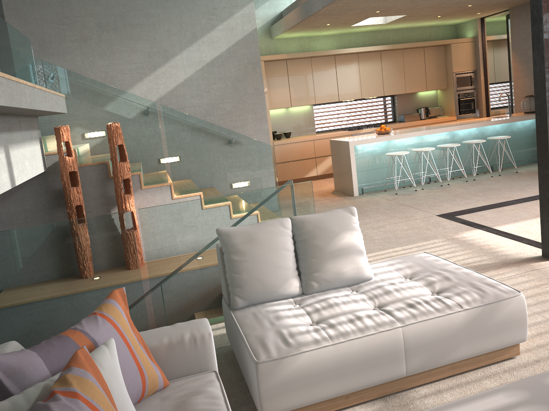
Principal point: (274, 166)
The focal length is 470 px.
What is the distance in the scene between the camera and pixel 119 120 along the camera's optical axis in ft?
17.4

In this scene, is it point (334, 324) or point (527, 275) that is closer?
point (334, 324)

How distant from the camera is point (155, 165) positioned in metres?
5.46

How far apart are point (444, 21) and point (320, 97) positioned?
318 centimetres

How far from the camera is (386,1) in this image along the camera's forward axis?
7.11 meters

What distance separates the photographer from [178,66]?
672 centimetres

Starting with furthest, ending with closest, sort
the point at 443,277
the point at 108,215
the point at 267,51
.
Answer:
the point at 267,51, the point at 108,215, the point at 443,277

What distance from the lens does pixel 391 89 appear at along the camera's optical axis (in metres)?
10.2

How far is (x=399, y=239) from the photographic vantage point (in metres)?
5.16

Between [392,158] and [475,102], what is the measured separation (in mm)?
4089

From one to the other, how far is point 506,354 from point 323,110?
315 inches

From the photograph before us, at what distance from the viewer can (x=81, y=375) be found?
1493 millimetres

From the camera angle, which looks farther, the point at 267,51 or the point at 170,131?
the point at 267,51

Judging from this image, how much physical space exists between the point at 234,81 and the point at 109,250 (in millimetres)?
4081

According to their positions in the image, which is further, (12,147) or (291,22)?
(291,22)

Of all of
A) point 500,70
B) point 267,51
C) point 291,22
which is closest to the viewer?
point 291,22

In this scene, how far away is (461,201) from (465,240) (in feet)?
5.75

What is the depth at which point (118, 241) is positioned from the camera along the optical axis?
3.37 meters

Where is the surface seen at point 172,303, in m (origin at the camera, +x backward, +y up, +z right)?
(-3.51, -1.02, -0.76)

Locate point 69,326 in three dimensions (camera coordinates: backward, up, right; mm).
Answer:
(-3329, -1129, -1441)

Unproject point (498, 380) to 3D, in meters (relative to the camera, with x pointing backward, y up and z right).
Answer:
(-2.54, -1.16, 1.20)

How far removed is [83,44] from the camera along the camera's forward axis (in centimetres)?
635

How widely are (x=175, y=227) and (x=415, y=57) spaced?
825cm
